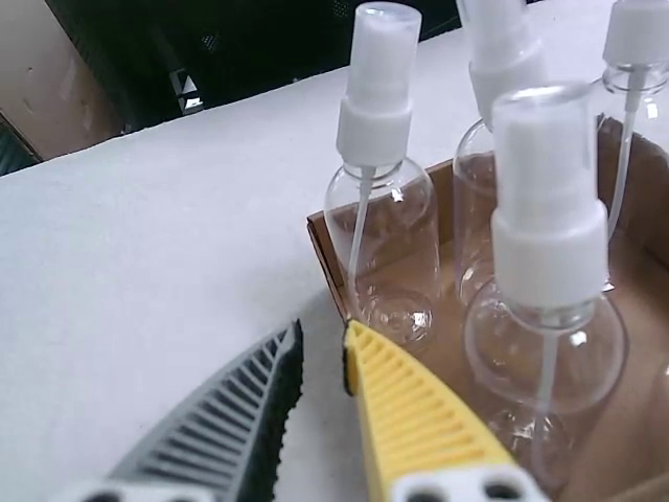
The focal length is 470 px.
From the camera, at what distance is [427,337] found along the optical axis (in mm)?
228

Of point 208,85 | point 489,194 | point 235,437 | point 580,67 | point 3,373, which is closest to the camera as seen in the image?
point 235,437

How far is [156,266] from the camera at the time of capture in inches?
11.59

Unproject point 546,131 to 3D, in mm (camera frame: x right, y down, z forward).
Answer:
(37, -22, 85)

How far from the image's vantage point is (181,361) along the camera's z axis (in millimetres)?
245

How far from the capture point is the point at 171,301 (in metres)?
0.273

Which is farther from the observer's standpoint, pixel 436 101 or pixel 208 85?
pixel 208 85

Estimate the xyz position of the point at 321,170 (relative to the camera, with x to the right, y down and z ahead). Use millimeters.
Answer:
(-10, -55, 320)

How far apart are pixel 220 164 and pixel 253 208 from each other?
0.202 feet

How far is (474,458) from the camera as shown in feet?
0.224

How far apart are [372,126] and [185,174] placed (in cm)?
24.5

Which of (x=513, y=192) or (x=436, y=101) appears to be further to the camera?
(x=436, y=101)

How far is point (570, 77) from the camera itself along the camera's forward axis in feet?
1.074

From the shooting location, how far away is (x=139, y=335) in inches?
10.31

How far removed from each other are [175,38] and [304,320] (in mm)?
406

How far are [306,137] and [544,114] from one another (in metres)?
0.277

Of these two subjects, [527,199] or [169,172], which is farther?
[169,172]

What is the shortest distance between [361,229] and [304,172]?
0.543ft

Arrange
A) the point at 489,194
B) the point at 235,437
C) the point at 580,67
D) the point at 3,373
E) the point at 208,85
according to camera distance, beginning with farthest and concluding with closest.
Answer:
the point at 208,85 → the point at 580,67 → the point at 3,373 → the point at 489,194 → the point at 235,437

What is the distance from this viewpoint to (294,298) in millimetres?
256

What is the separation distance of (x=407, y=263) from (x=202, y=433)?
11.1 cm

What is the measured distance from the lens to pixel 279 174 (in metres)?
0.327

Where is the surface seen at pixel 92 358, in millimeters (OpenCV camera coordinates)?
(-133, 57, 258)
